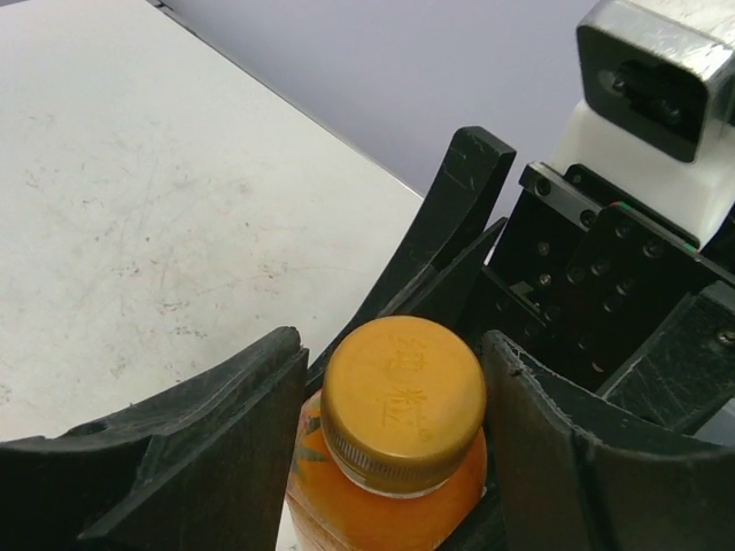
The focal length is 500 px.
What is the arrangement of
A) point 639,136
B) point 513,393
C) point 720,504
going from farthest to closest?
1. point 639,136
2. point 513,393
3. point 720,504

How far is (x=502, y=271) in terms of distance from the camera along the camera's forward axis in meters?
0.196

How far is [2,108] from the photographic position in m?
0.568

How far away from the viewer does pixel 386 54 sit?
0.677 m

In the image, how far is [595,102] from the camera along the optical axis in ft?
0.495

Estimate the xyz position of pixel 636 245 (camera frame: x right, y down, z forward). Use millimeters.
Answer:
(81, -9, 143)

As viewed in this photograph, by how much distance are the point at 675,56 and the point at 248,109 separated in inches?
25.83

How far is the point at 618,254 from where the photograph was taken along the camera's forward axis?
5.86 inches

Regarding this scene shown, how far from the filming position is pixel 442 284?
0.177 m

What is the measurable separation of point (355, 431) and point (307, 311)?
44.9 centimetres

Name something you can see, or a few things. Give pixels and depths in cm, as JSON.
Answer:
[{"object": "cap", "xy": [403, 396], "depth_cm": 11.2}]

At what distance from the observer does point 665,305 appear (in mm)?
143

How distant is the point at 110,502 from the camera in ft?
0.188

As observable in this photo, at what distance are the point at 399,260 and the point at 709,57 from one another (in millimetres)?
108

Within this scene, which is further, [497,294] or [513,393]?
[497,294]

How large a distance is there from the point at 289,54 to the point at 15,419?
0.588m

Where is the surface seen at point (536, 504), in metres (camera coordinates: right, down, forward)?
(0.028, 0.038, 0.080)
